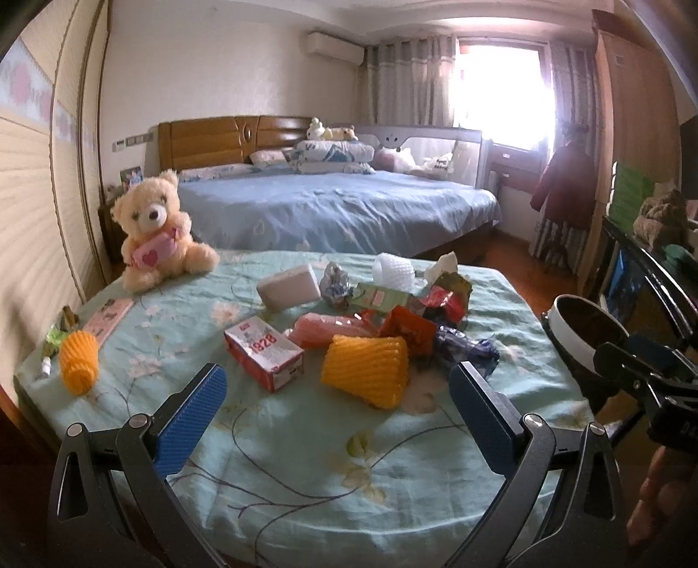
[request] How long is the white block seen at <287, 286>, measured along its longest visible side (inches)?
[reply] Around 3.2 in, longest side.
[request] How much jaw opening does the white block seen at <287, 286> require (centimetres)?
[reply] That'd be about 5.2 cm.
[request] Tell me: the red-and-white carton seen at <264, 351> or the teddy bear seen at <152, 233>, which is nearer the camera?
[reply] The red-and-white carton sits closer.
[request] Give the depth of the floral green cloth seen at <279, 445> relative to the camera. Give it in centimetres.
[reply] The camera is 20.1 cm from the floral green cloth seen at <279, 445>.
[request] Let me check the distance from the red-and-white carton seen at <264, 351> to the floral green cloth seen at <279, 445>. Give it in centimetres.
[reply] About 10.1 cm.
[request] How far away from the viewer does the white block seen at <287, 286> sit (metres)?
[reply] Maybe 0.356 m.
